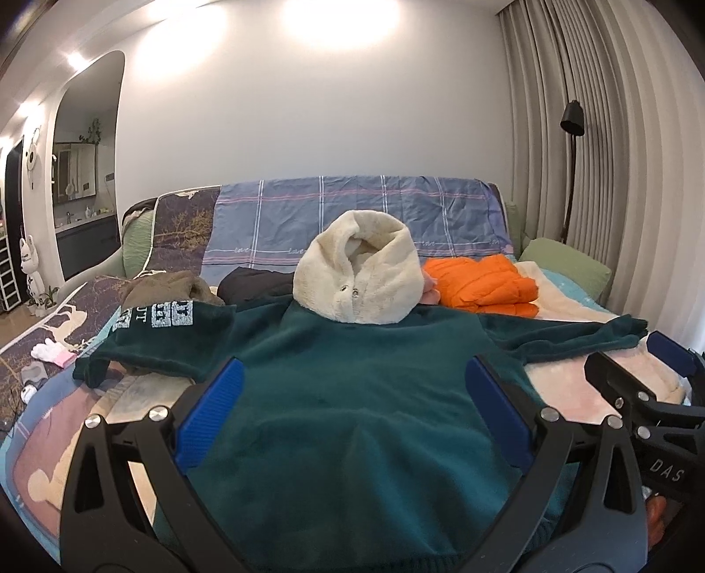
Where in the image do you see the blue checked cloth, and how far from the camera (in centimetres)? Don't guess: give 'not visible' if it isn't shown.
[294, 209], 123 cm

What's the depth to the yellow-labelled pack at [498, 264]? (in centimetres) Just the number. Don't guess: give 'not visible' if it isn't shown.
not visible

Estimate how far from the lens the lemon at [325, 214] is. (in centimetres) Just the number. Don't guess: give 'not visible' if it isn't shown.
not visible

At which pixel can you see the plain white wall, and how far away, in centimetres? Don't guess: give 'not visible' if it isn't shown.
[353, 132], 136 cm

